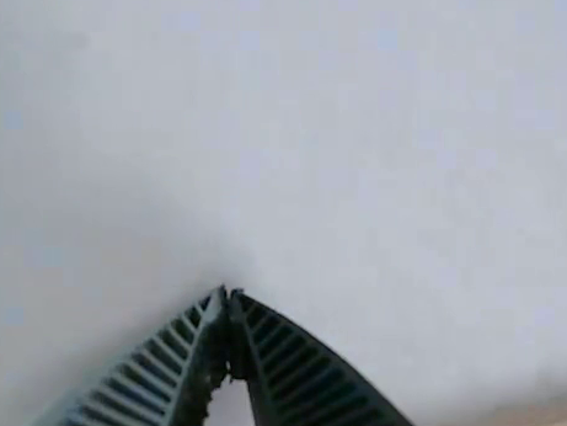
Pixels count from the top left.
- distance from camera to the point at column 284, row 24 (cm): 12.1
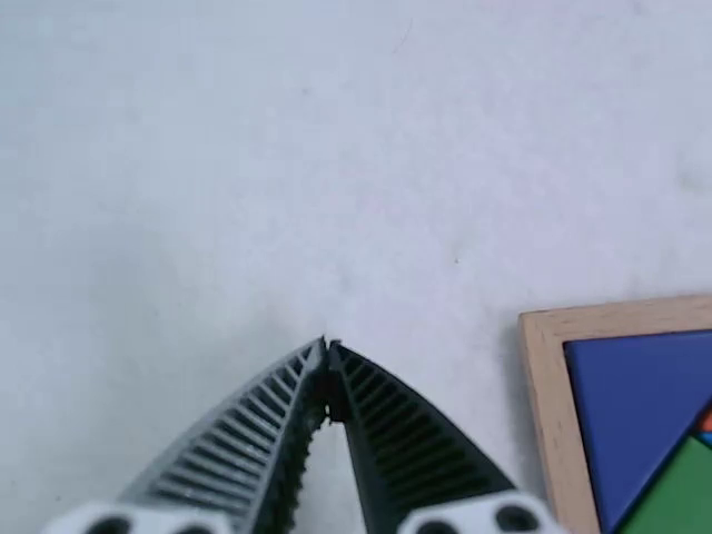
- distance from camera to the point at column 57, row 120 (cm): 21.5
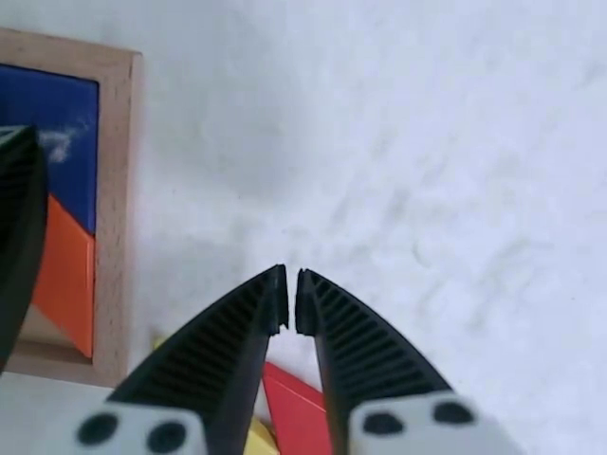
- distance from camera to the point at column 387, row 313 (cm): 15.9
